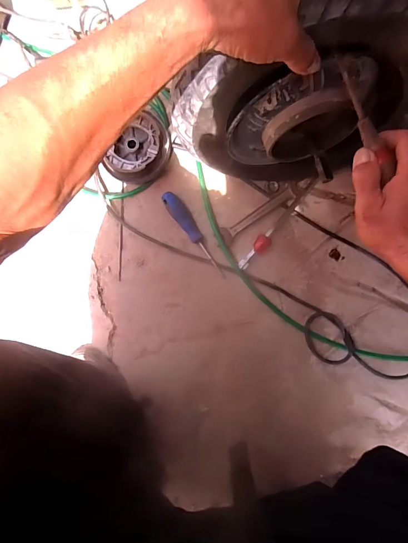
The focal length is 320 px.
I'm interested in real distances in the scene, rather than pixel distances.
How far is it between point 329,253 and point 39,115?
50.5 centimetres

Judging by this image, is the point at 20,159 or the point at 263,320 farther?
the point at 263,320

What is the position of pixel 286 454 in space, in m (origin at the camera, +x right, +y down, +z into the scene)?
(0.155, 0.346, 0.600)

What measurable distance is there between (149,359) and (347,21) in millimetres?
555

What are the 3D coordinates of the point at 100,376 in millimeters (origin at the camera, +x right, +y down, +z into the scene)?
(-129, 131, 398)

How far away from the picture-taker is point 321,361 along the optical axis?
557mm

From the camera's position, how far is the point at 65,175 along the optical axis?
22.7cm

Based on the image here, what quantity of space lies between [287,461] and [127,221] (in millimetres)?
543

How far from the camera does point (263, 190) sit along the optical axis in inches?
22.94

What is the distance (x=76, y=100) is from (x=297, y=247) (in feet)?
1.501

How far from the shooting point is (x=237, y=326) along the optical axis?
0.597m

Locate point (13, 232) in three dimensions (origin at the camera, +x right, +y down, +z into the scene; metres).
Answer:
(-0.131, -0.027, 0.219)

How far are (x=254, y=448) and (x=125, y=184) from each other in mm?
560

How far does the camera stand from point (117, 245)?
1.941ft

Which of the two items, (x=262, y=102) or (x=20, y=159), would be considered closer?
(x=20, y=159)

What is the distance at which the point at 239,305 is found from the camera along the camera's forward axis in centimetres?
58.7

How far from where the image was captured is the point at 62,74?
197 mm

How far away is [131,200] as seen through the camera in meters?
0.594

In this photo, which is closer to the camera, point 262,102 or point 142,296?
point 262,102

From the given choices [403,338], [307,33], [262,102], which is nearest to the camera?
[307,33]

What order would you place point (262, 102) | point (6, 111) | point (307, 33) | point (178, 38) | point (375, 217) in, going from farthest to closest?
point (262, 102)
point (375, 217)
point (307, 33)
point (178, 38)
point (6, 111)

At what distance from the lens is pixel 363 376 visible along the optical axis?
56.1 cm

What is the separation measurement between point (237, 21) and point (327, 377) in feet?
1.739
